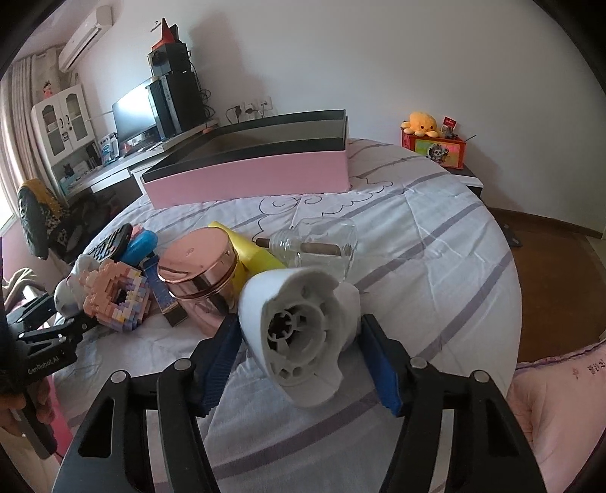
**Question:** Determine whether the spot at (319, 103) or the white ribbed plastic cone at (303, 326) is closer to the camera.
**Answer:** white ribbed plastic cone at (303, 326)

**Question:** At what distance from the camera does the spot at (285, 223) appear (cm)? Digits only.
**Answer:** 20.4

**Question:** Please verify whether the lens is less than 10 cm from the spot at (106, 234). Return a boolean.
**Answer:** False

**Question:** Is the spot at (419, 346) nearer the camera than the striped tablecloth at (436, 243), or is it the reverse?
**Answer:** spot at (419, 346)

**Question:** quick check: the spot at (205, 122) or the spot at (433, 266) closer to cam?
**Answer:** spot at (433, 266)

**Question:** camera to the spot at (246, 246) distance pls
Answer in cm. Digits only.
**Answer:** 15.4

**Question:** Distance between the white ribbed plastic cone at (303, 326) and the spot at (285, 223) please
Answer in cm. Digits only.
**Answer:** 12.6

